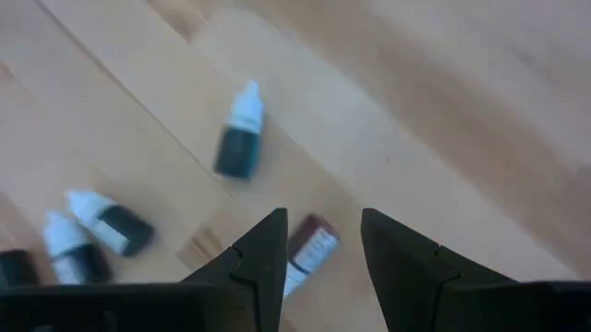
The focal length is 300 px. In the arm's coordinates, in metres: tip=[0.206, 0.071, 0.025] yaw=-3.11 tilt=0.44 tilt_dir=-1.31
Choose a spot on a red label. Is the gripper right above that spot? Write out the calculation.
Red label: pixel (309, 247)
Spot straight below the gripper: (326, 210)
Error right in the image ~ -0.007 m
Error up in the image ~ -0.015 m
Image right, in the arm's axes = (cos(yaw), sin(yaw)) = (cos(-3.11), sin(-3.11)) = (-1.000, -0.032)
Image up, in the arm's axes = (-sin(yaw), cos(yaw)) = (0.032, -1.000)
Move = error right * image right + error up * image up = -0.007 * (-1.000, -0.032) + (-0.015) * (0.032, -1.000) = (0.007, 0.015) m
Target = tip + move = (0.206, 0.071) + (0.007, 0.015) = (0.213, 0.086) m
Distance to move = sqrt(0.007**2 + 0.015**2) = 0.017 m
Lined up (within 0.02 m)? 0.017 < 0.02, so yes
